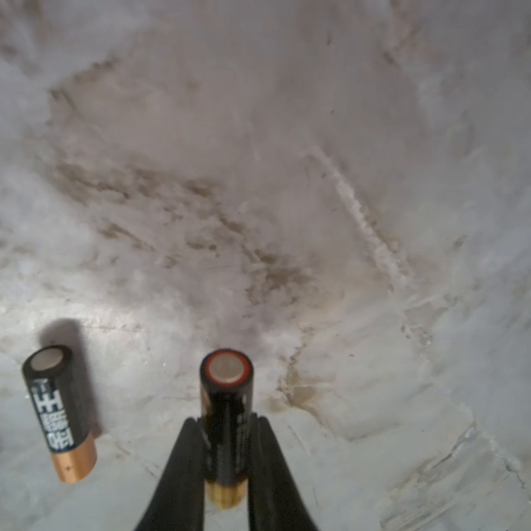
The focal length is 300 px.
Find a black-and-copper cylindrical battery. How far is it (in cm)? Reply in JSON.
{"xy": [226, 366], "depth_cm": 7.4}
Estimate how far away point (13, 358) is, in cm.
9.8
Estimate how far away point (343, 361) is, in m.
0.13
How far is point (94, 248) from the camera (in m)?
0.09
